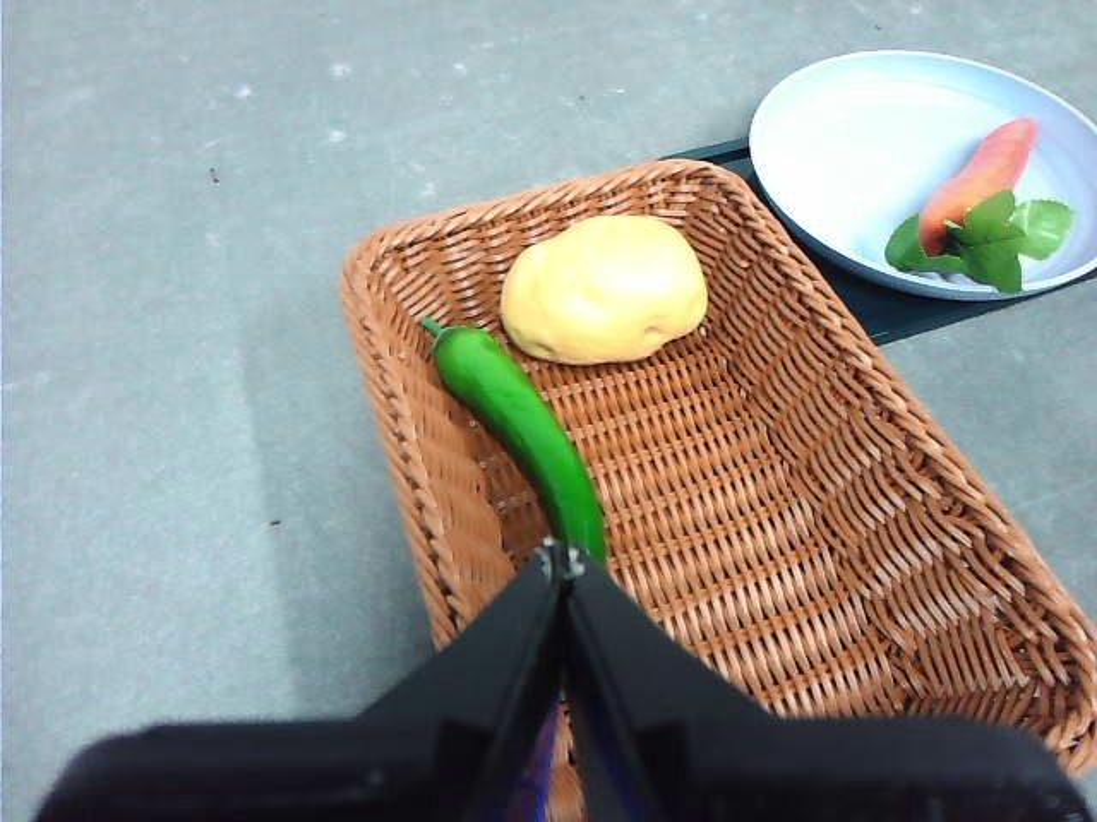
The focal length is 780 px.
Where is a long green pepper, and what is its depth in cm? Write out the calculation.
Position in the image: (515, 420)
Endpoints: (506, 447), (553, 412)
Apparent span = √((553 − 506)² + (447 − 412)²) = 59 px
Actual span ≈ 2.5 cm
Distance from the camera = focal length × actual span ÷ apparent span = 780 × 2.5 ÷ 59 = 33.1 cm
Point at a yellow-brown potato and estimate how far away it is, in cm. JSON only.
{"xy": [604, 290], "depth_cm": 32.9}
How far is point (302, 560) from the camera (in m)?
0.332
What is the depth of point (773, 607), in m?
0.304
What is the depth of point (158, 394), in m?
0.383
